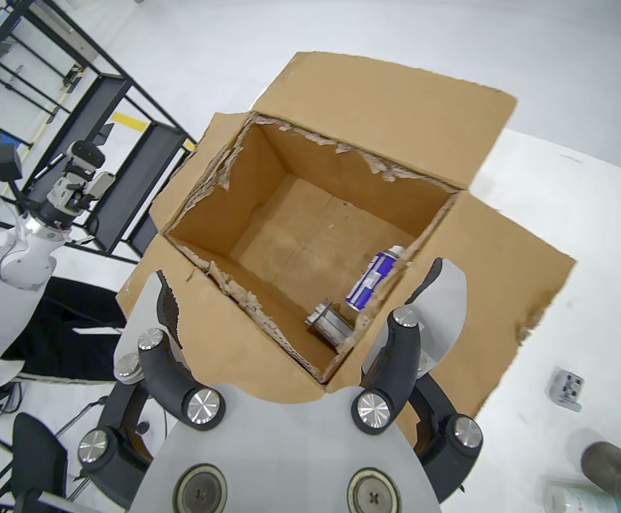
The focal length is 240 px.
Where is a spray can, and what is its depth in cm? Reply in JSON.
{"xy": [380, 266], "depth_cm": 33.0}
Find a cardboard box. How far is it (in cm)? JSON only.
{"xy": [354, 157], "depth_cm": 28.8}
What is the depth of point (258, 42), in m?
1.789
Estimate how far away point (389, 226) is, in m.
0.392
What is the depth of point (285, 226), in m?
0.458
